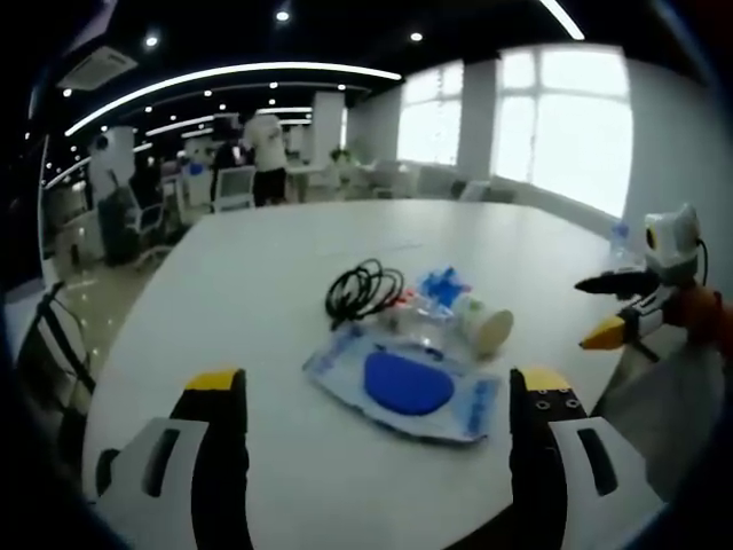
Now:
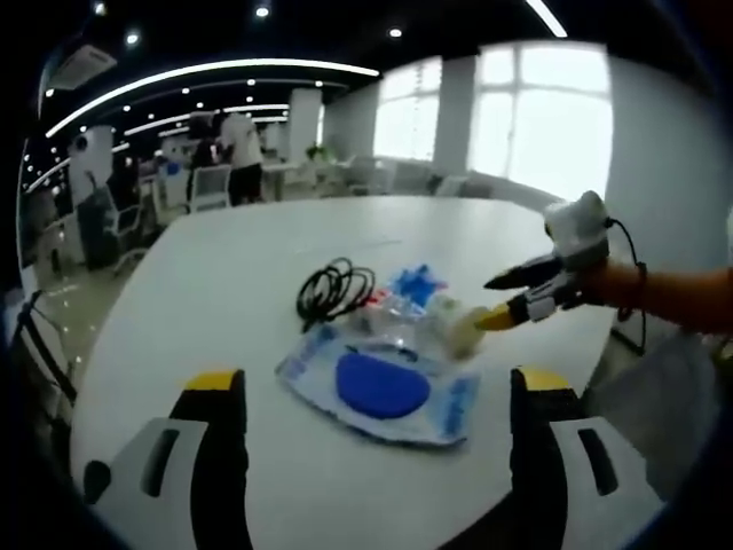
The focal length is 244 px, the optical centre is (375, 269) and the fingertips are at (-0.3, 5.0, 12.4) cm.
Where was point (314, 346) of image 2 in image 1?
[342, 344]
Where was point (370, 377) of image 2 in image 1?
[397, 375]
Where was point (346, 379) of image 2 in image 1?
[373, 376]
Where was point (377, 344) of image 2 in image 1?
[404, 343]
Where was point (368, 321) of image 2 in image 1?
[396, 321]
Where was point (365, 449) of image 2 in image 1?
[390, 444]
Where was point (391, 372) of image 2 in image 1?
[417, 371]
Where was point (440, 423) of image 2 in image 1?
[463, 421]
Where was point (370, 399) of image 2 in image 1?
[396, 396]
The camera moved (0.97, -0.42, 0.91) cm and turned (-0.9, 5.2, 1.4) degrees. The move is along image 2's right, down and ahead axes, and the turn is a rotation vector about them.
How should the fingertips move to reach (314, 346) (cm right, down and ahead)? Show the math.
In image 1: (342, 344)
Lens distortion: small
Without the rotation = (342, 344) rotated by (0.9, -5.2, -1.4) degrees = (321, 342)
Shift in x = 321 − 314 = 7 px, too small to triangulate
Estimated depth ≈ 27.5 cm
Right of the camera ≈ -7.3 cm
Down from the camera ≈ 9.3 cm
From the fingertips = (right, down, depth) − fingertips = (-7.3, 9.3, 27.5) − (-0.3, 5.0, 12.4) = (-7.0, 4.3, 15.1) cm
Between the fingers? no
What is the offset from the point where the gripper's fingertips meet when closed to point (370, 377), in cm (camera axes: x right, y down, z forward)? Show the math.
In image 1: (397, 375)
Lens distortion: small
Without the rotation = (397, 375) rotated by (0.9, -5.2, -1.4) degrees = (377, 370)
Shift in x = 377 − 370 = 7 px, too small to triangulate
Estimated depth ≈ 25.3 cm
Right of the camera ≈ -0.5 cm
Down from the camera ≈ 12.1 cm
From the fingertips = (right, down, depth) − fingertips = (-0.5, 12.1, 25.3) − (-0.3, 5.0, 12.4) = (-0.2, 7.1, 12.9) cm
Between the fingers? no
